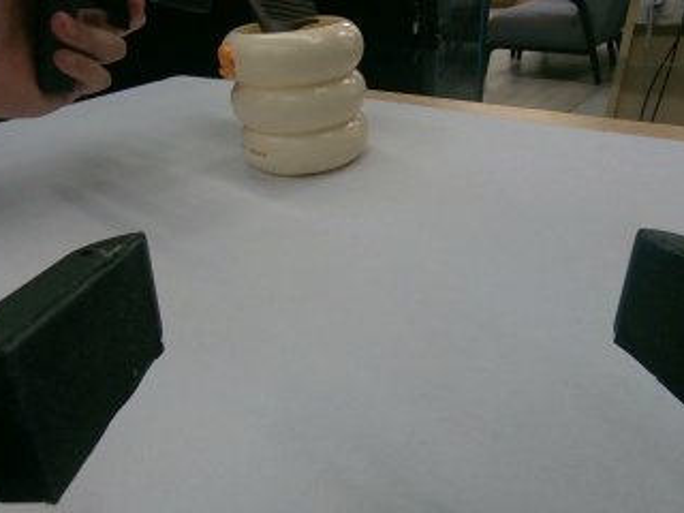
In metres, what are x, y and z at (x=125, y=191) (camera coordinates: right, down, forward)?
(-0.167, -0.050, 0.361)

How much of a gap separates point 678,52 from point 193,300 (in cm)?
149.2

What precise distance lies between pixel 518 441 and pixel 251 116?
272mm

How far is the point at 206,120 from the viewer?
0.502 meters

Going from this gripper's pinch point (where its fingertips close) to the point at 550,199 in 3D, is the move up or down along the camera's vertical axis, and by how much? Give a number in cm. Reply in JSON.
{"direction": "up", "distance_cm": 4.2}

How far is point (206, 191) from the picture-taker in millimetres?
346

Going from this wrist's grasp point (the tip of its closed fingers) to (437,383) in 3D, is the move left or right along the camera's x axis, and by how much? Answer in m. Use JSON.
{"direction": "right", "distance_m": 0.025}

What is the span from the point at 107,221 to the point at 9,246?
0.059m

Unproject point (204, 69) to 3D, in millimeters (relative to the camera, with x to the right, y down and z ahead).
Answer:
(-316, -430, 1072)

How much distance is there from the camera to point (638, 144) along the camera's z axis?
35.1 cm

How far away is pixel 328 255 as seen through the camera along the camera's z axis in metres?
0.259

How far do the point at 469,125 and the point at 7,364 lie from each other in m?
0.420

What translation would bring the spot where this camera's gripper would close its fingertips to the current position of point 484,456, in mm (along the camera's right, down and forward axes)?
(34, 59, 37)

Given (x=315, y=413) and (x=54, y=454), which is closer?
(x=54, y=454)

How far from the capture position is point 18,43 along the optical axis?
0.322 m

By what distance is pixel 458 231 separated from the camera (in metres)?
0.267

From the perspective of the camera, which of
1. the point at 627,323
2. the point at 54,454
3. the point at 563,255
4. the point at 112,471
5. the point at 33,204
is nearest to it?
the point at 54,454

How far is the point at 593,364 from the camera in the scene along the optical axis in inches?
6.93

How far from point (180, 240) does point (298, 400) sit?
153mm

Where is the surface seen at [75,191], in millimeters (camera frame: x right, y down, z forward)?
(-209, -51, 369)

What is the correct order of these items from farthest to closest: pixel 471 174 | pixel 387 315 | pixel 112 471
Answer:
pixel 471 174
pixel 387 315
pixel 112 471

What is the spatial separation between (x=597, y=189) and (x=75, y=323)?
310 millimetres

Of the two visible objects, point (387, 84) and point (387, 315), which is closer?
point (387, 315)

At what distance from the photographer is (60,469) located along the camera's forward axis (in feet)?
0.212

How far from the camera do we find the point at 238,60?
310 mm

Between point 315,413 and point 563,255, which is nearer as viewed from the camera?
point 315,413

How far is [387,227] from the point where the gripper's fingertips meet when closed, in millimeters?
169
